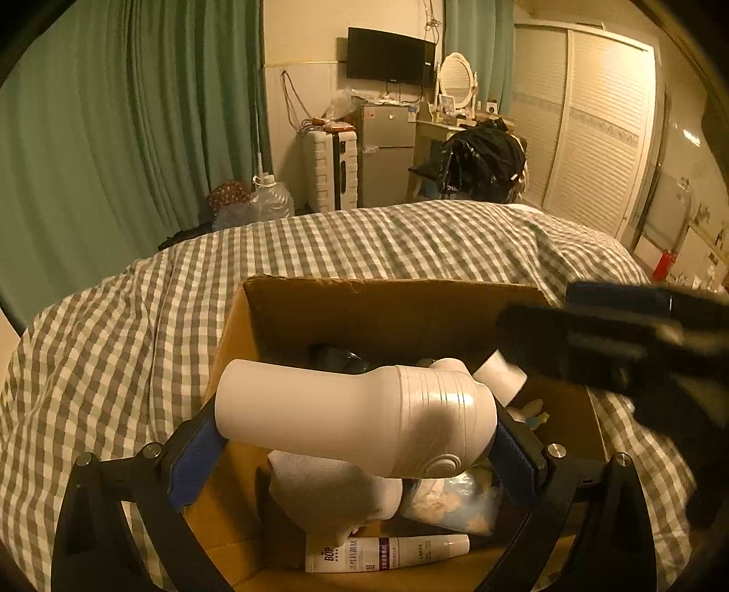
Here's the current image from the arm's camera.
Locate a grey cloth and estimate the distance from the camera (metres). x=328, y=487, 0.138 m
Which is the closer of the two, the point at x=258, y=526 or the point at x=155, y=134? point at x=258, y=526
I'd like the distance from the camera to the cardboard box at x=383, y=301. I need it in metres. 0.183
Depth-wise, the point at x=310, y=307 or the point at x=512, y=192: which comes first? point at x=310, y=307
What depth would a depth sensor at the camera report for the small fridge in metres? 1.637
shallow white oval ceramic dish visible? no
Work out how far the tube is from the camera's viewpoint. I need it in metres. 0.138
